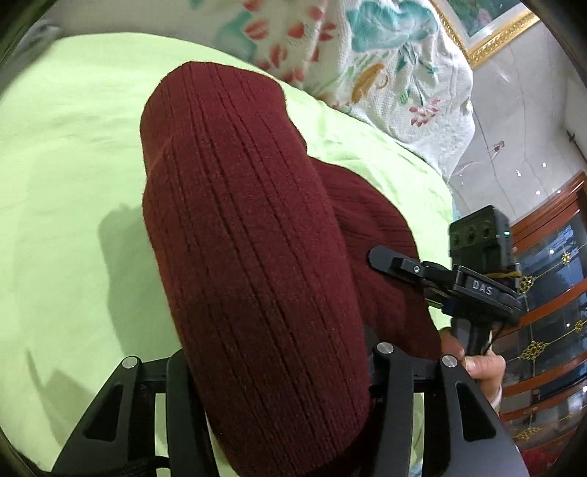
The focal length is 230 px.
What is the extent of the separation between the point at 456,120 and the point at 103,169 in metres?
0.894

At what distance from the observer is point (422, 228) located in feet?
1.453

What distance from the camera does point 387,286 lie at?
0.162 m

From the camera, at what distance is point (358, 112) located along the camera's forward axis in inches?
16.88

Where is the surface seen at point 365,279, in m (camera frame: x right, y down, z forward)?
(0.058, 0.023, 0.164)

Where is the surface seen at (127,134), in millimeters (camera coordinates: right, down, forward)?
(-150, -106, 153)

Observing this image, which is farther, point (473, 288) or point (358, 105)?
point (358, 105)

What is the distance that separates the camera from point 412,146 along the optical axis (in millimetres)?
569

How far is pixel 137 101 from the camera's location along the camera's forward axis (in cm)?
16.2

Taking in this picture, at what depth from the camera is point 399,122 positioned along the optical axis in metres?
0.480

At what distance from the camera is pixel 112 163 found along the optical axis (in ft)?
0.465

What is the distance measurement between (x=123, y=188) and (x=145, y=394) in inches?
6.19

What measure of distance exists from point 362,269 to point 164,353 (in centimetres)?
15.5

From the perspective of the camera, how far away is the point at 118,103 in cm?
14.8

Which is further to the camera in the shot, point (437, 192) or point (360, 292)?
point (437, 192)

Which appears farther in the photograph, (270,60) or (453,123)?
(453,123)

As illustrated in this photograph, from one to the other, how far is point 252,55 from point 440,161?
2.426 feet

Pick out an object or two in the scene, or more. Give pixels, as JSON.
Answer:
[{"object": "dark red ribbed knit sweater", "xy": [256, 238]}, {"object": "light green bed sheet", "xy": [65, 183]}, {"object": "white floral quilt", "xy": [385, 63]}]
